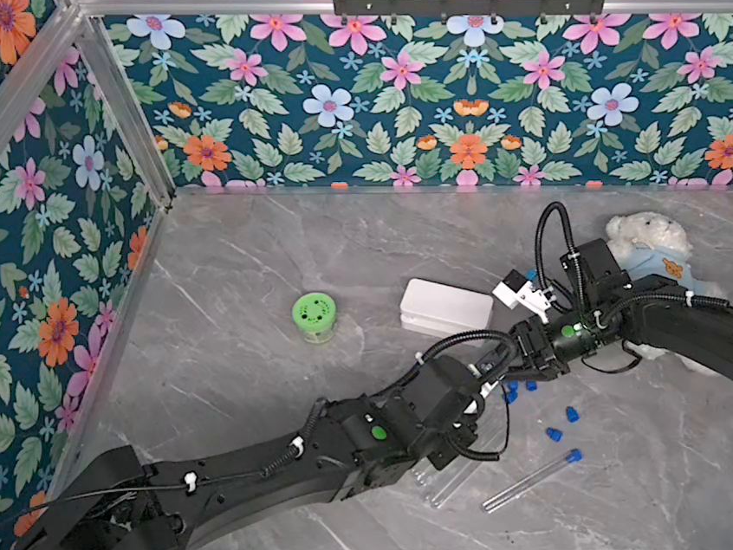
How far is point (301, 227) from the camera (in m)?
1.17
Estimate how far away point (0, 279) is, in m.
0.83
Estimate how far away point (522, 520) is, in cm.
84.9
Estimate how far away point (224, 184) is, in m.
1.26
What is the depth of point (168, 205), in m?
1.24
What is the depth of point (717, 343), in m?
0.59
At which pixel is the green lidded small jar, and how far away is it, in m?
(314, 313), 0.993 m
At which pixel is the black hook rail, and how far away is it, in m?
(444, 3), 0.938 m
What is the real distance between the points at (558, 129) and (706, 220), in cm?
32.7
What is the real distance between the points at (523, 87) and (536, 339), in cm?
50.0
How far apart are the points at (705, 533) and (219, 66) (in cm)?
100.8
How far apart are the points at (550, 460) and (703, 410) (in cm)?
25.4
